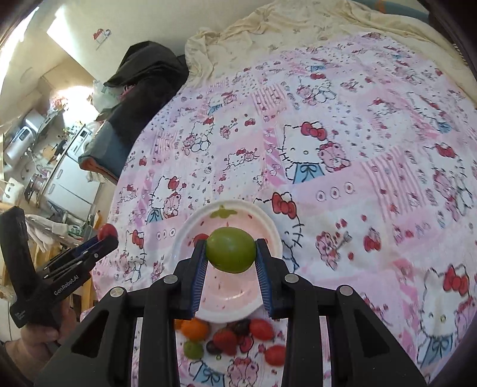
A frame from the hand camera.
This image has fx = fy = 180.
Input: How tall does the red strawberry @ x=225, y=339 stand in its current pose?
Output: roughly 1.9 centimetres
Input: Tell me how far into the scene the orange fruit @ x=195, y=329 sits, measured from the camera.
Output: roughly 21.6 centimetres
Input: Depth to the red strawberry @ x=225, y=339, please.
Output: roughly 19.3 centimetres
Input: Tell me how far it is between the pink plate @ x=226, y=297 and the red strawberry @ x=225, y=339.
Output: roughly 7.1 centimetres
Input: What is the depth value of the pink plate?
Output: roughly 25.4 centimetres
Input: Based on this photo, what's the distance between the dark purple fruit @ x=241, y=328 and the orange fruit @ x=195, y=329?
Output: roughly 6.9 centimetres
